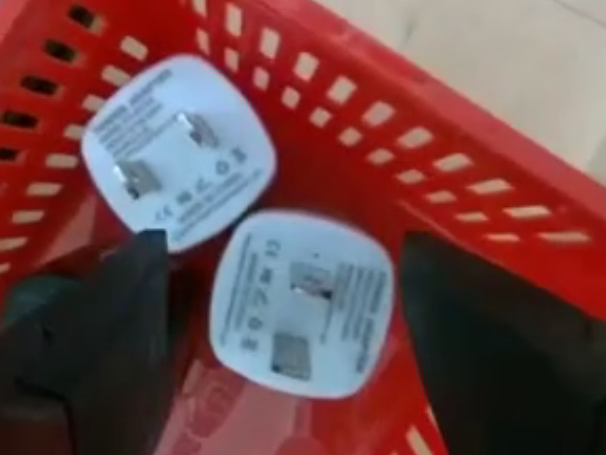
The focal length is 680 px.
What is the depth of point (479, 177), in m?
0.10
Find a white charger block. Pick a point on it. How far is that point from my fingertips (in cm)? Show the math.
Where the fingertips would meet: pixel (282, 253), depth ≈ 11.0 cm
White charger block: pixel (305, 277), depth ≈ 10.9 cm
Ahead = object depth − fingertip depth = 10.9 − 11.0 = -0.1 cm
Right of the fingertips ≈ 0.4 cm
Down from the fingertips ≈ 0.4 cm
Straight-line distance = √(ahead² + right² + down²) = √((-0.1)² + 0.4² + 0.4²) = 0.6 cm
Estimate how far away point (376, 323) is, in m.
0.11
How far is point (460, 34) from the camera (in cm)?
14.4
